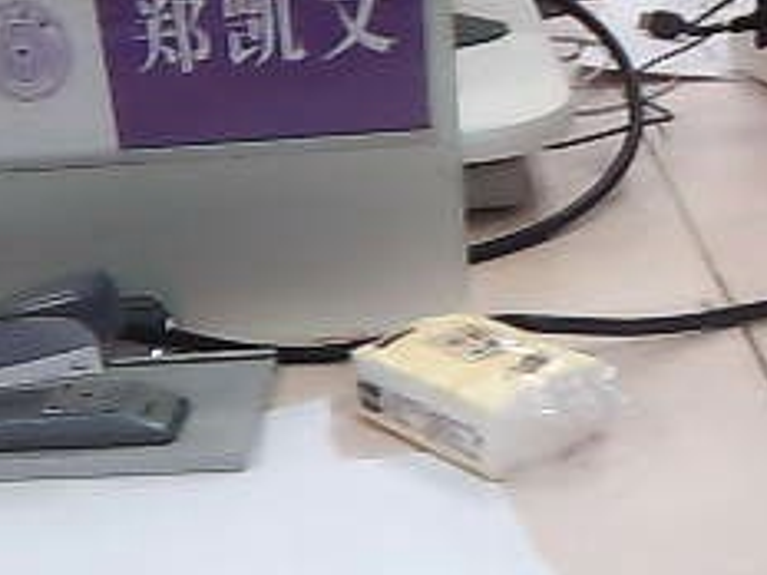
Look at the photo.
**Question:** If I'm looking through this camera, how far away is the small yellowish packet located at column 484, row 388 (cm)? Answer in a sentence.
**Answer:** Measured from the camera, the small yellowish packet located at column 484, row 388 is 48.7 centimetres away.

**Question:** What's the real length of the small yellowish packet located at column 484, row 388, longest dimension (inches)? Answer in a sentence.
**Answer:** The estimated length of the small yellowish packet located at column 484, row 388 is 3.4 inches.

